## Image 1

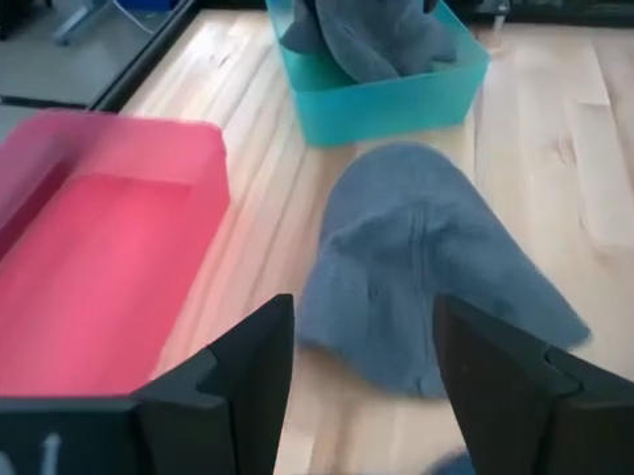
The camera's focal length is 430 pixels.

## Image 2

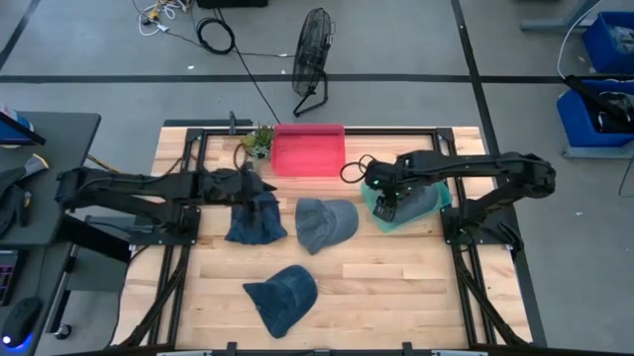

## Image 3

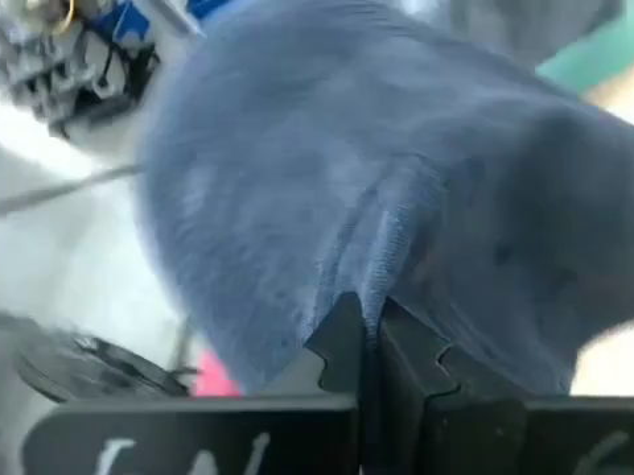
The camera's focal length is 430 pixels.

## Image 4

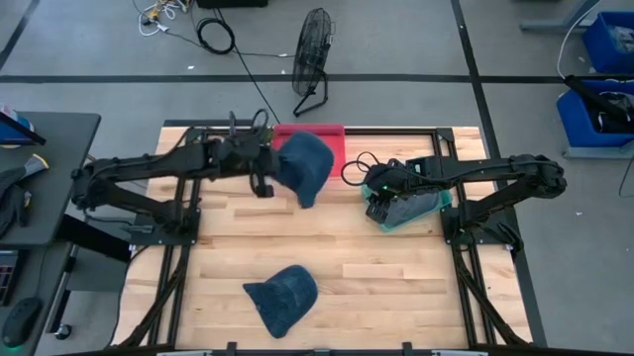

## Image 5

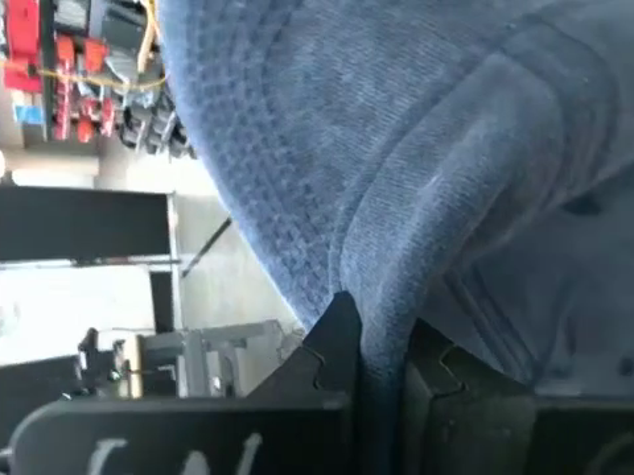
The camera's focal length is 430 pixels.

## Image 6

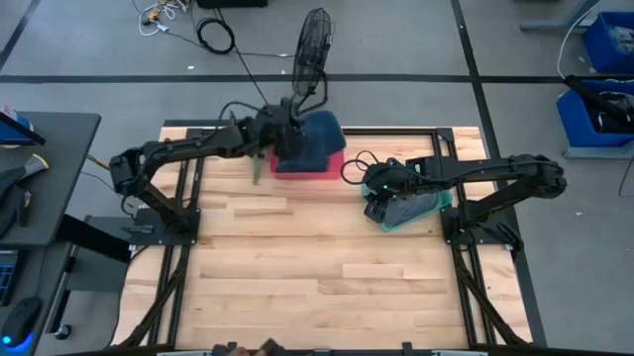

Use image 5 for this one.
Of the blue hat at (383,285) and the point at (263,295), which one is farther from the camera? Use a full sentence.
Of the point at (263,295) and the blue hat at (383,285), the more remote from the camera is the point at (263,295).
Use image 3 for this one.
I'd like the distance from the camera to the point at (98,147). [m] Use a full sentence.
The photo places the point at (98,147) at a depth of 2.956 m.
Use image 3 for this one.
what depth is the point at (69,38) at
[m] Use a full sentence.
Looking through the camera, the point at (69,38) is about 2.534 m away.
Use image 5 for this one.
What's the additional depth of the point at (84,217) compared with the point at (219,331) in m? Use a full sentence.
The front-to-back separation from the point at (219,331) back to the point at (84,217) is 1.732 m.
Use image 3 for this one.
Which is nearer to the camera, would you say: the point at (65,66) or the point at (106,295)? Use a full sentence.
Out of the point at (65,66) and the point at (106,295), closest to the camera is the point at (106,295).
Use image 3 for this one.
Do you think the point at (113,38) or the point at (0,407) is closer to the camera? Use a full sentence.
When the point at (113,38) and the point at (0,407) are compared by distance to the camera, the closer is the point at (0,407).
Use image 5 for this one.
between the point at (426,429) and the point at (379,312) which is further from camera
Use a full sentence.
Of the point at (426,429) and the point at (379,312), the one farther from the camera is the point at (379,312).
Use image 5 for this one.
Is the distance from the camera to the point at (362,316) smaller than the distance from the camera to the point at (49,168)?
Yes.
